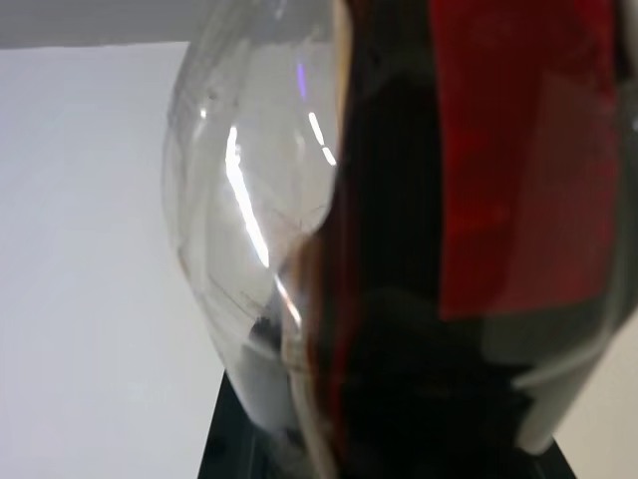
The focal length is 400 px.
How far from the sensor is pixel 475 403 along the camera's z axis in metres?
0.094

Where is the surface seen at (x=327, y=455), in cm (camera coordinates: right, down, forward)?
(0.1, 3.5, 6.4)

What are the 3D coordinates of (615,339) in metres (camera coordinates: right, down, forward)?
(0.212, 0.068, 0.277)

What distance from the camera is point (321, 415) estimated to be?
0.074 meters

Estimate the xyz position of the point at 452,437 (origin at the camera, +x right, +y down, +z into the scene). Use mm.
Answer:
(21, 31, 62)

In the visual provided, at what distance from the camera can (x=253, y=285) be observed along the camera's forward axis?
0.657 ft

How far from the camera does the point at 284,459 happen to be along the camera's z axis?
7.1cm

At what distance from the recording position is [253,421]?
78 mm

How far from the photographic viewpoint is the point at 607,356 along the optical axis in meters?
0.287

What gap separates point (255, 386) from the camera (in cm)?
16.1

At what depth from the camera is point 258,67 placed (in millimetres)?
445

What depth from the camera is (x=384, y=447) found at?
10.5 cm

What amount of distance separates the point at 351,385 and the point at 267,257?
13.4cm

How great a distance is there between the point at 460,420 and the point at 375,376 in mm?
40
